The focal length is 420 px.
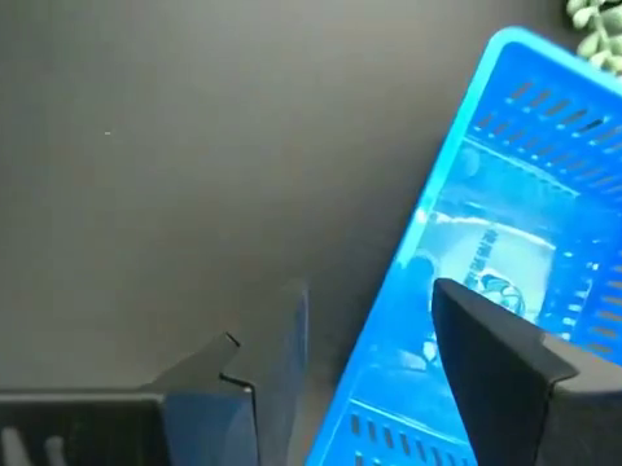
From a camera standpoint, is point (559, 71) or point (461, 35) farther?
point (461, 35)

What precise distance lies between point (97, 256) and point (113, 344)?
0.120 ft

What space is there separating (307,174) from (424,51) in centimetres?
7.5

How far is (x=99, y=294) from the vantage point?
0.582ft

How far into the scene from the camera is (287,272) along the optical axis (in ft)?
0.587

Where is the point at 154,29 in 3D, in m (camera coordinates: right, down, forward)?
(-0.065, -0.085, 0.180)

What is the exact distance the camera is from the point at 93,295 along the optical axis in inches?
6.99

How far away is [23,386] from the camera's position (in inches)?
6.94

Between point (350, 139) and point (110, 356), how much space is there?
0.440 ft

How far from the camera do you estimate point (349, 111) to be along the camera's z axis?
181 mm

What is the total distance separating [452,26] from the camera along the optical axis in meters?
0.182

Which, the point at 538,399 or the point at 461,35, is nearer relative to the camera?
the point at 538,399

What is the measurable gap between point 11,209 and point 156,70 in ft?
0.266

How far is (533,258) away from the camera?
179mm

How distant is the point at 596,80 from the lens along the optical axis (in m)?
0.118

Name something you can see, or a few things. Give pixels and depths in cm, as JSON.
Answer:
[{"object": "blue basket", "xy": [577, 259], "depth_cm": 18.0}]

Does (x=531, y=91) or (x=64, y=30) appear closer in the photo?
(x=531, y=91)

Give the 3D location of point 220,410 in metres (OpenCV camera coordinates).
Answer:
(-0.010, 0.020, 0.048)
